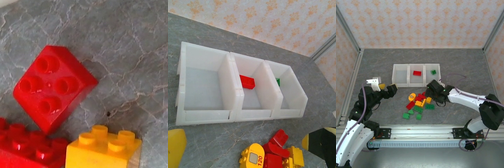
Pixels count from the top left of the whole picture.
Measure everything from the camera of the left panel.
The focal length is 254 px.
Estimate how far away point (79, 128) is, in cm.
15.8
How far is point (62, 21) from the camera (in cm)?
15.2
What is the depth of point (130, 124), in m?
0.147
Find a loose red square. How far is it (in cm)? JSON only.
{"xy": [54, 87], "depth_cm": 13.6}
